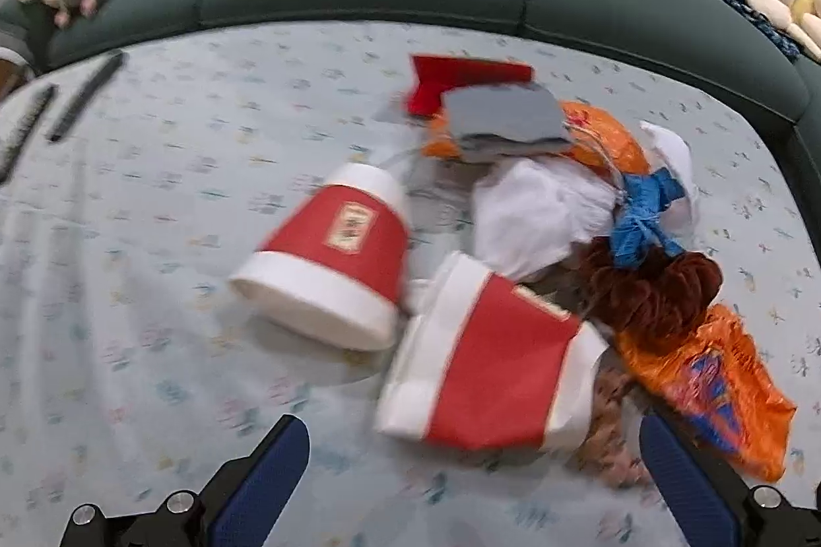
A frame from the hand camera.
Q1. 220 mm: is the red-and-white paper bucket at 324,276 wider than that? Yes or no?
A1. no

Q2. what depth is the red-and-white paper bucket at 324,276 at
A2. Around 17.3 cm.

